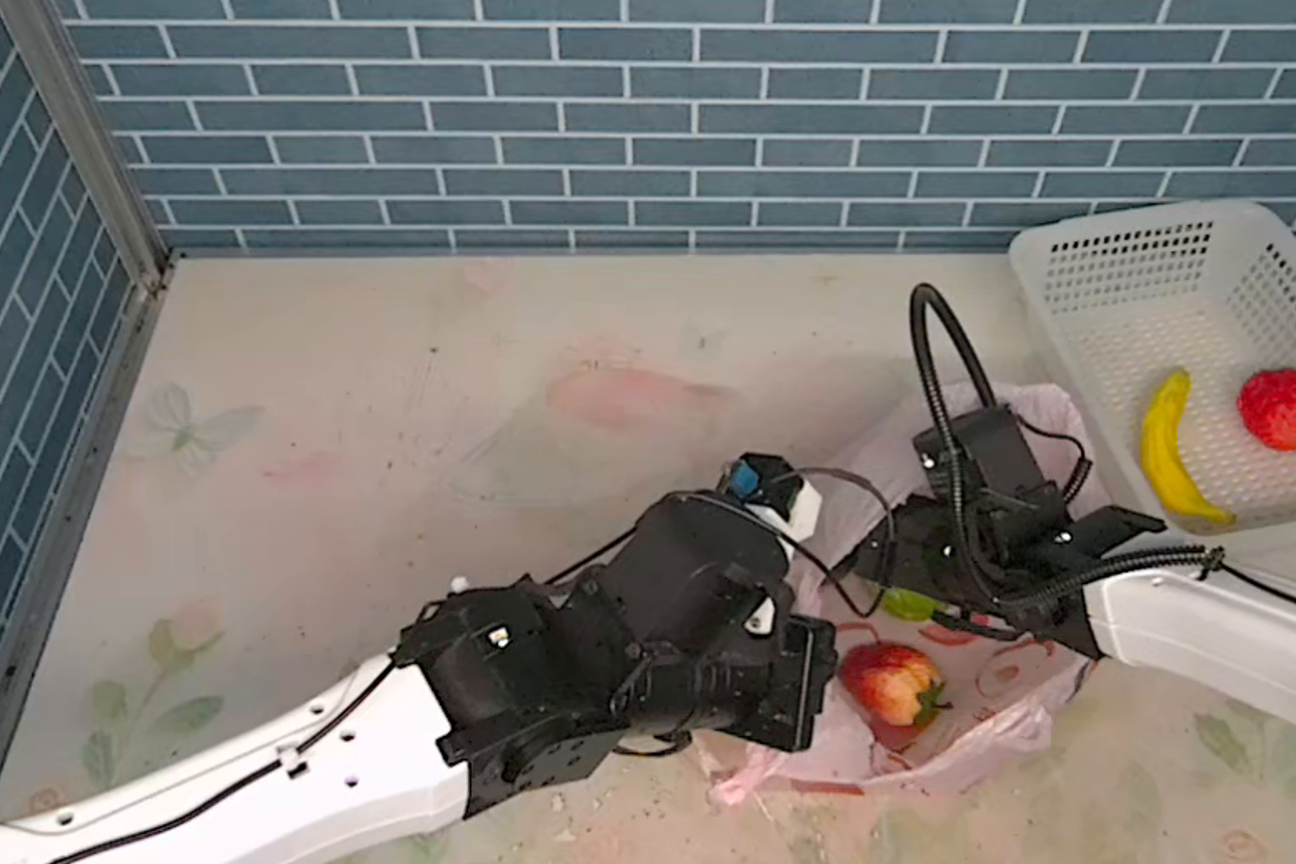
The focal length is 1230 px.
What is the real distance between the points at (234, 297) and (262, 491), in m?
0.251
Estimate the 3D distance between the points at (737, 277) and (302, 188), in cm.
44.2
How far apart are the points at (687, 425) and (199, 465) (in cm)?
43.3
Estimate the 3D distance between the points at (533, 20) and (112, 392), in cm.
55.0
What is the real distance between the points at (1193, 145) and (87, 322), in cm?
107.8
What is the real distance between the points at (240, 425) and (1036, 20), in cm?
79.1
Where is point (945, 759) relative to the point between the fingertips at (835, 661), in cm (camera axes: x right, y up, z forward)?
6.7, -6.1, 0.8
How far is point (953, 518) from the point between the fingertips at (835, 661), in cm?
11.0
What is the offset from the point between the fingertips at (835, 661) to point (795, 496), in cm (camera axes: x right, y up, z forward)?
-2.8, 10.3, -5.3
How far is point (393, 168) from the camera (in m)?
1.199
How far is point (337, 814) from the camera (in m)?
0.468
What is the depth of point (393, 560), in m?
1.018
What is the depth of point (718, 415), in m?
1.108
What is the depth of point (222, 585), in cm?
100.0
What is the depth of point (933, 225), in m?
1.259
